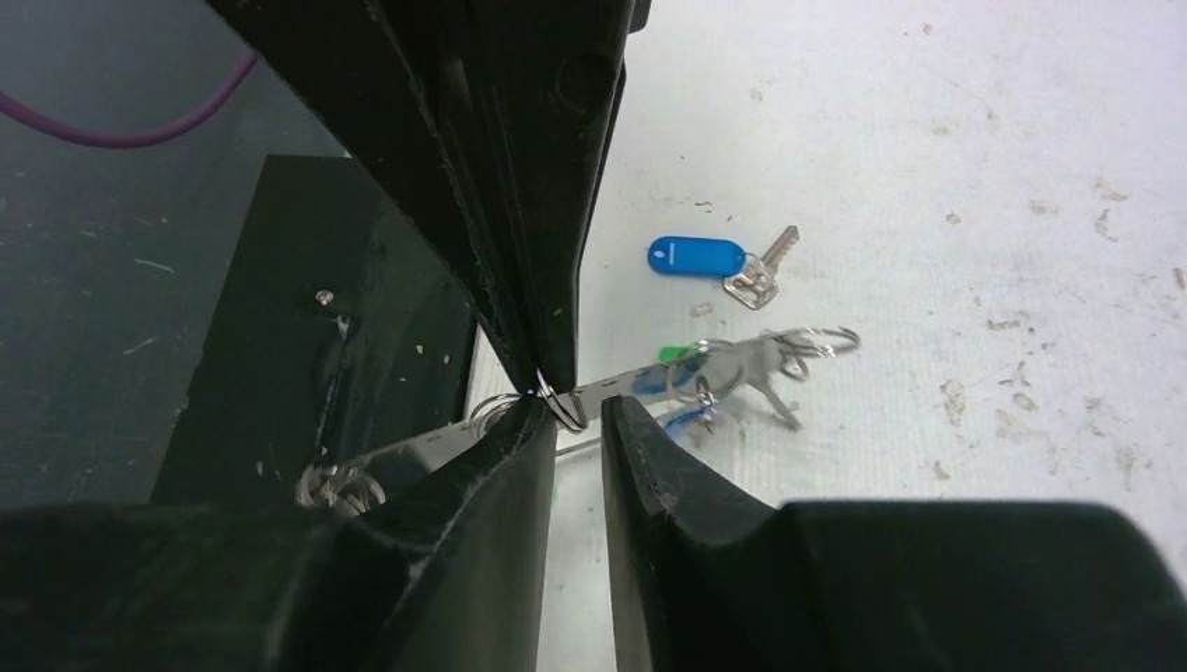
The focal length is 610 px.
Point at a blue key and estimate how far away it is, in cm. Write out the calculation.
Location: (682, 255)
Edges: (648, 253), (744, 259)
Span in pixels = √((744 − 648)² + (259 − 253)²) = 96 px
Physical span ≈ 4.9 cm
Distance from the camera = focal length × physical span ÷ span in pixels = 610 × 4.9 ÷ 96 = 31.1 cm
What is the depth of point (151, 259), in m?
0.32
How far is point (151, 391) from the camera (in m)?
0.29
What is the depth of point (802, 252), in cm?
31.2
